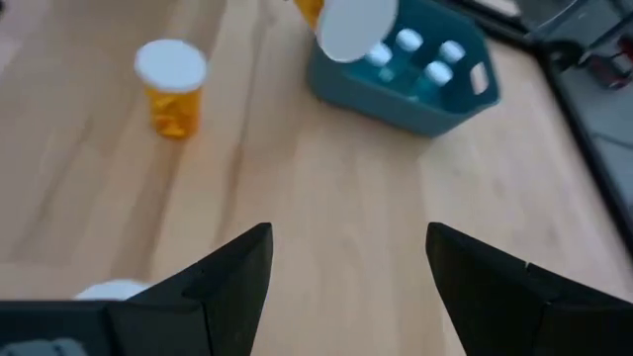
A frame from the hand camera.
Should the gripper move up or down in the image if it needs to get away from the white cap at pixel (170, 63)?
=> Down
Compared with the white-capped bottle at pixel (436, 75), is the white cap at pixel (170, 63) on the right or the left in the picture?
=> Left
If the white-capped bottle stays put, does the white cap at pixel (170, 63) need a nudge closer to the camera or farther from the camera to meet it?
=> Farther
